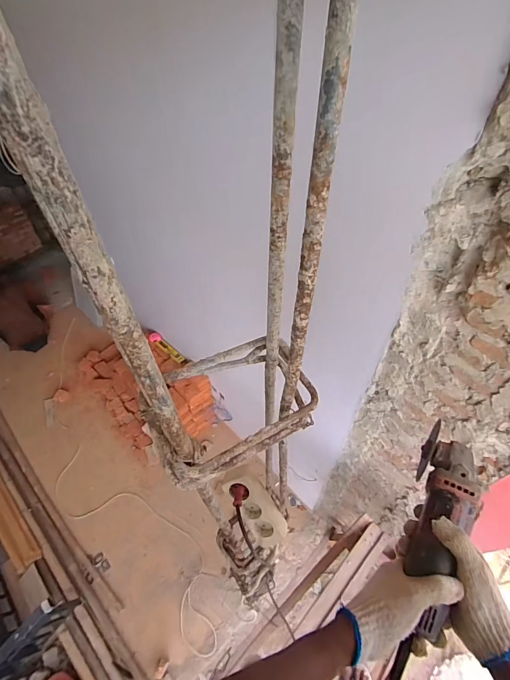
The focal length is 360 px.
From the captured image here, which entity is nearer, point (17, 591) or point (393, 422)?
point (393, 422)

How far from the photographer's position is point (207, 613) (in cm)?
208.6

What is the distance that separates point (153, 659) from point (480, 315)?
7.640ft

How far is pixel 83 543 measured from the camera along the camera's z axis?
2.267 metres

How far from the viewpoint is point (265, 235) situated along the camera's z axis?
140.0 centimetres

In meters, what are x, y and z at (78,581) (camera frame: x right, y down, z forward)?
(-1.017, 1.392, 2.081)

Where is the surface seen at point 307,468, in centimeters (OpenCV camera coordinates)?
(30.7, 74.5, 209.6)

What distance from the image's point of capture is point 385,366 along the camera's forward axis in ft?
3.653

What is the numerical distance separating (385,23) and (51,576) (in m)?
2.749

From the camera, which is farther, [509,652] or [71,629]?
[71,629]

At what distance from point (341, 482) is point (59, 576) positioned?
66.71 inches

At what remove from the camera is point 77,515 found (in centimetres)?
238.8

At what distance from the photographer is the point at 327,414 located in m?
1.946

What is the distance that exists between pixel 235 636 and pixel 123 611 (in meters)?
0.646

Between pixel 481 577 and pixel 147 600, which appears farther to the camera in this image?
pixel 147 600

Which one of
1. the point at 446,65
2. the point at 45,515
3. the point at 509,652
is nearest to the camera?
the point at 509,652

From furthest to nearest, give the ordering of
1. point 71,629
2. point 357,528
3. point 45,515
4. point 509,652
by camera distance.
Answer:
point 45,515
point 71,629
point 357,528
point 509,652

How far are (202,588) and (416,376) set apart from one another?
6.366 feet

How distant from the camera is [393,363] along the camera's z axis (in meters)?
1.083

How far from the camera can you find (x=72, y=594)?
79.65 inches

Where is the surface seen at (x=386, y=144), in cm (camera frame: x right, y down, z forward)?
(26.7, -39.8, 73.6)

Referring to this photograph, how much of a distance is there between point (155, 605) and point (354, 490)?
4.447 feet

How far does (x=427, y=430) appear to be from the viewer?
1.160m
